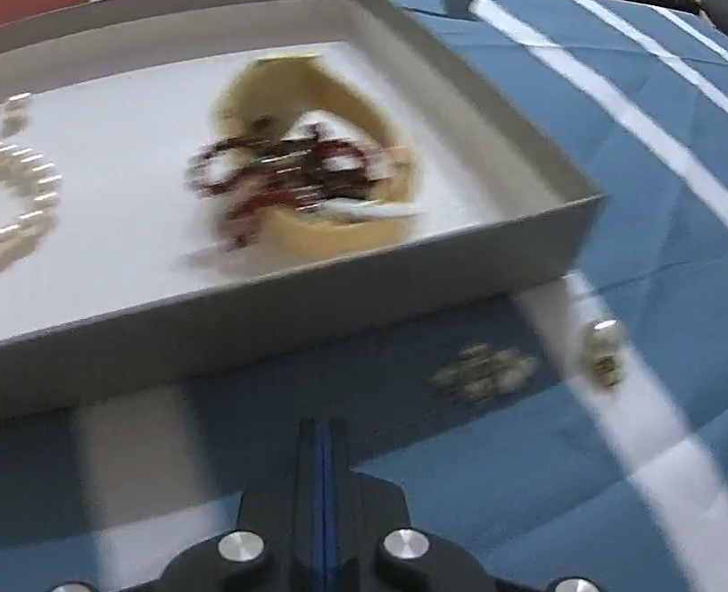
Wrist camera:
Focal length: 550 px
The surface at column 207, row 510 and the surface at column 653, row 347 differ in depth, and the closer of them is the surface at column 207, row 510.
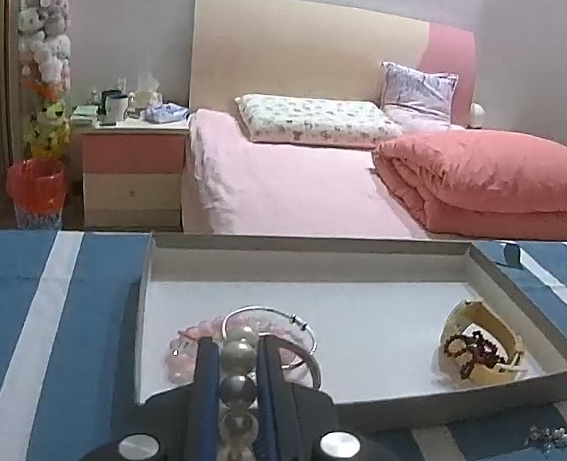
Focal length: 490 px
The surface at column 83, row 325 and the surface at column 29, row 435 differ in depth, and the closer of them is the surface at column 29, row 435.
